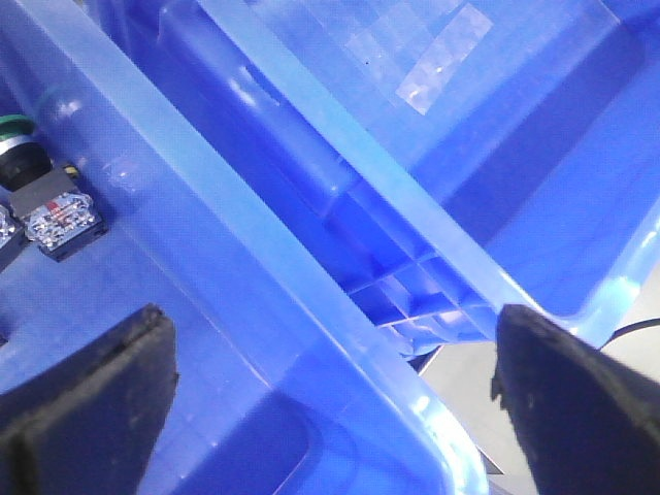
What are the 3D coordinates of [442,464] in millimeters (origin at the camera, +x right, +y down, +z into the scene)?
(36, 77, 163)

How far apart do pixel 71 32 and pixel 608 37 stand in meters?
0.476

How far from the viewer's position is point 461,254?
19.0 cm

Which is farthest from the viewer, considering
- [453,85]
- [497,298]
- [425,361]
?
[453,85]

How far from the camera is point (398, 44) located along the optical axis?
41.1 cm

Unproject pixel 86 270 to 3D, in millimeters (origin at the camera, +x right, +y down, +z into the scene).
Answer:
(-142, 27, 295)

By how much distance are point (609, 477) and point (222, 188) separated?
0.446ft

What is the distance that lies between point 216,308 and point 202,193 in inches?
4.76

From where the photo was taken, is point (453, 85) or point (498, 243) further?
point (453, 85)

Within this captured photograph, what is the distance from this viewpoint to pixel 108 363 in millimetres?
80

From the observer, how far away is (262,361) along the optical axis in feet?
0.916

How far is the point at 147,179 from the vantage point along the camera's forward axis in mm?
203

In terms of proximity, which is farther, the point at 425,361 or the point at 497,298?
the point at 425,361

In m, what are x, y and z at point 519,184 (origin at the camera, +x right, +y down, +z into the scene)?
(0.150, -0.032, 0.404)

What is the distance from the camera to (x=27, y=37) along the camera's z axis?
0.189m

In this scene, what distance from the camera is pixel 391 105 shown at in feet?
1.289

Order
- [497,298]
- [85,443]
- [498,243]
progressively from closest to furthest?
[85,443]
[497,298]
[498,243]

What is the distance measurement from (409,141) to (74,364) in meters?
0.337

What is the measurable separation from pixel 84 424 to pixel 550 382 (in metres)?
0.075

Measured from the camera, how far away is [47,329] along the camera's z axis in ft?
0.929

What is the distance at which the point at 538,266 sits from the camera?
27.4 centimetres
